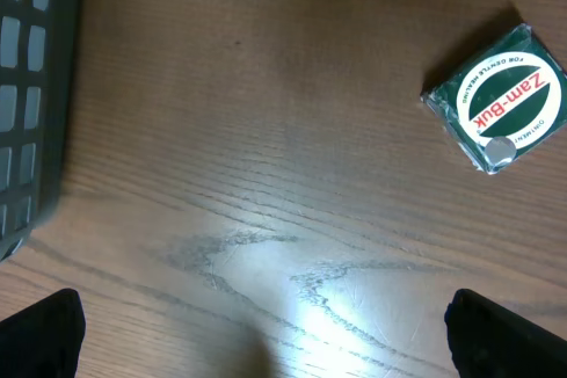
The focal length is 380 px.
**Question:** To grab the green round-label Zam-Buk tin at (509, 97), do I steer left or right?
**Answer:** From what I can see, right.

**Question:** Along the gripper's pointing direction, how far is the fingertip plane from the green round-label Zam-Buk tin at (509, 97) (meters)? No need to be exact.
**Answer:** Roughly 0.14 m ahead of the tips.

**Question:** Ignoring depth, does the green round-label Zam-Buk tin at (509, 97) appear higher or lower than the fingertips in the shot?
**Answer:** In the shot, the green round-label Zam-Buk tin at (509, 97) appears higher than the fingertips.

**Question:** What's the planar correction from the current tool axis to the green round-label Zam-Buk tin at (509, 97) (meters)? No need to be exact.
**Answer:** The gripper should go 0.14 m right and 0.02 m up.

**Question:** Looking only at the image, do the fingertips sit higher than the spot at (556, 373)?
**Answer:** Yes.

